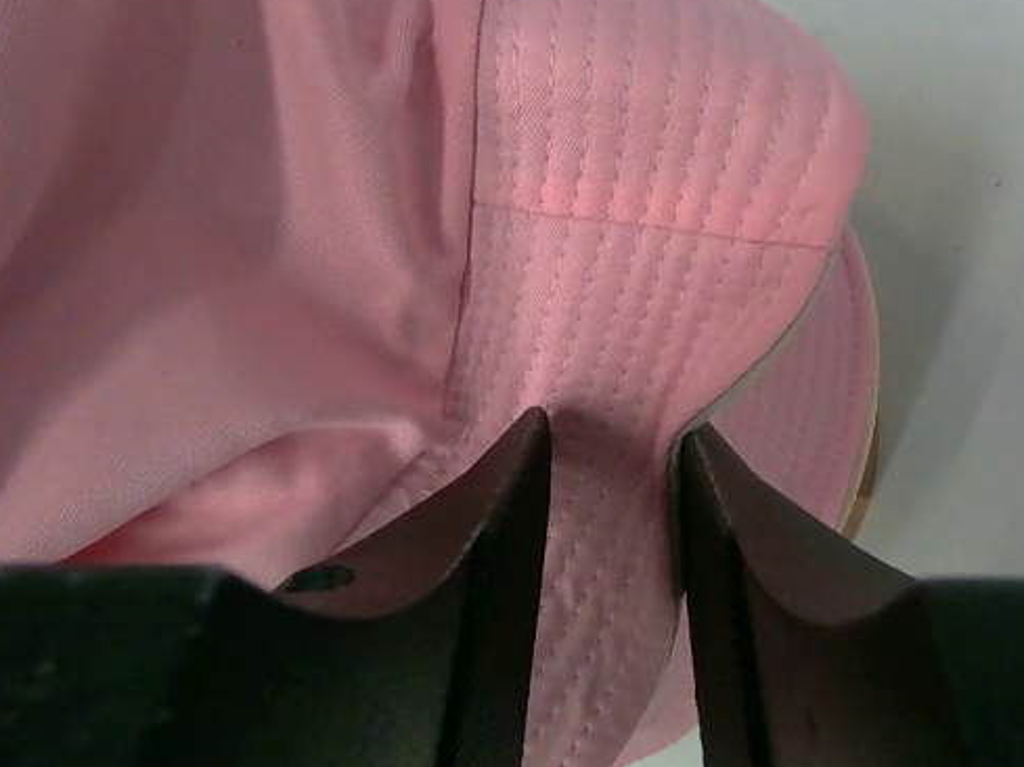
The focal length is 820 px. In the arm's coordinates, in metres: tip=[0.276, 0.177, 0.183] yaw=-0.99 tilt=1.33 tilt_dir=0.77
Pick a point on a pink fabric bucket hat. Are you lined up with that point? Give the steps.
Pink fabric bucket hat: at (346, 158)
Spot straight below the gripper: (598, 419)
Gap right in the picture: about -0.014 m
Gap up in the picture: about 0.037 m
Picture right, in the arm's axes = (cos(yaw), sin(yaw)) = (cos(-0.99), sin(-0.99)) = (0.549, -0.836)
Picture up, in the arm's axes = (-sin(yaw), cos(yaw)) = (0.836, 0.549)
Move = gap right * picture right + gap up * picture up = -0.014 * (0.549, -0.836) + 0.037 * (0.836, 0.549) = (0.023, 0.032) m
Goal = tip + move = (0.276, 0.177) + (0.023, 0.032) = (0.299, 0.209) m
Length of the move = sqrt(0.023^2 + 0.032^2) = 0.039 m
Lined up (within 0.02 m)? 0.039 >= 0.02, so no
